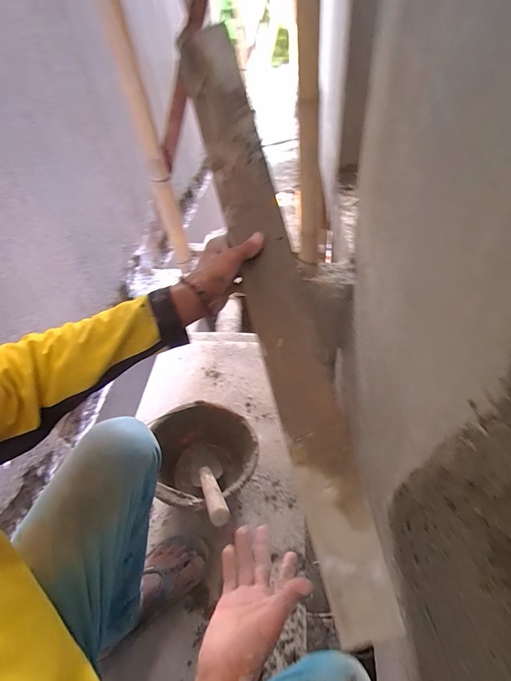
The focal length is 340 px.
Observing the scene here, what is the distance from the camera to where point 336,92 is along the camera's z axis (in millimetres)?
2110

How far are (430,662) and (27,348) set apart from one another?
827 mm

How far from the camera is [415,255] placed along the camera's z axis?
673 millimetres

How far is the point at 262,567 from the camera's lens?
1.445 feet

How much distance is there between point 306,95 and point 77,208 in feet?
2.872

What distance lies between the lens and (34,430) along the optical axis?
0.371 meters

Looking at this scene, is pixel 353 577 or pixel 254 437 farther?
pixel 254 437

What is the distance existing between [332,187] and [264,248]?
6.376 feet

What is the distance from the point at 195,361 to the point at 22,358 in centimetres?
75.5

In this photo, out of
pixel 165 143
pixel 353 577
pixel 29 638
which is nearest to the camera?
pixel 29 638

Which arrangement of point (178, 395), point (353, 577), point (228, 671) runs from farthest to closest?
1. point (178, 395)
2. point (353, 577)
3. point (228, 671)

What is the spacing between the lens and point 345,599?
1.316 feet

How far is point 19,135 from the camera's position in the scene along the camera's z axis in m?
0.906

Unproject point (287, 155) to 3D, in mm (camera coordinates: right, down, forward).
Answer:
(220, -1257, 2282)

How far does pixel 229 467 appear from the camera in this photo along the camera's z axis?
33.95 inches

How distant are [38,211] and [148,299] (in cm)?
87.1

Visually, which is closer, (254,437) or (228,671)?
(228,671)

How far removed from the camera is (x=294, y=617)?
662mm

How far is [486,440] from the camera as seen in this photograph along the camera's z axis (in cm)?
40.7

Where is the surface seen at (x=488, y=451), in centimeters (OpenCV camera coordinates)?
(27.8, 13.2, 40.1)

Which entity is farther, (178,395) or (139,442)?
(178,395)

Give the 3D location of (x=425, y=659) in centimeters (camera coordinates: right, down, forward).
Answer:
(30.6, 57.5, 60.4)

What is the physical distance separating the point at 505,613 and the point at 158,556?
2.003 feet
